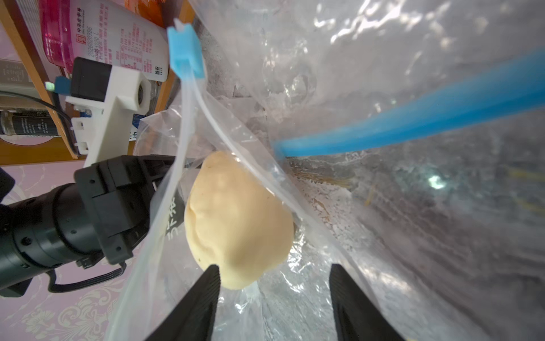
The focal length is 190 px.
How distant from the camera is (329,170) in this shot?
0.118m

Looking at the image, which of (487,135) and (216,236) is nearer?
(487,135)

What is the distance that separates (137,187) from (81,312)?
657mm

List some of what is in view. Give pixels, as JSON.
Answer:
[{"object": "clear zip-top bag", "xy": [339, 73]}]

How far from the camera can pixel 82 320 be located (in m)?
0.525

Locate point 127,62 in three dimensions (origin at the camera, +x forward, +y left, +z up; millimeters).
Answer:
(238, 181, 122)

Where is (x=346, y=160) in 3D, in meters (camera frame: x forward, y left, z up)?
(0.109, -0.042, 0.004)

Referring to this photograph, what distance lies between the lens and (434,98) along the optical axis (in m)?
0.078

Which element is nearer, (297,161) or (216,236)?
(216,236)

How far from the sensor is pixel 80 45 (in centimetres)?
20.7

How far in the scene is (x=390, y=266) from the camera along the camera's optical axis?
0.097 m

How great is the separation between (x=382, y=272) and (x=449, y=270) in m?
0.029

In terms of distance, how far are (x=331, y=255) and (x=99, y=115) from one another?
0.222 m

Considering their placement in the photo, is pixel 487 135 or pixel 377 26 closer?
pixel 487 135

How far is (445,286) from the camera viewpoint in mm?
82

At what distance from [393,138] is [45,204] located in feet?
0.774

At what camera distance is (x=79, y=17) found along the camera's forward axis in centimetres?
19.9

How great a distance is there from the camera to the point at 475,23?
67 millimetres
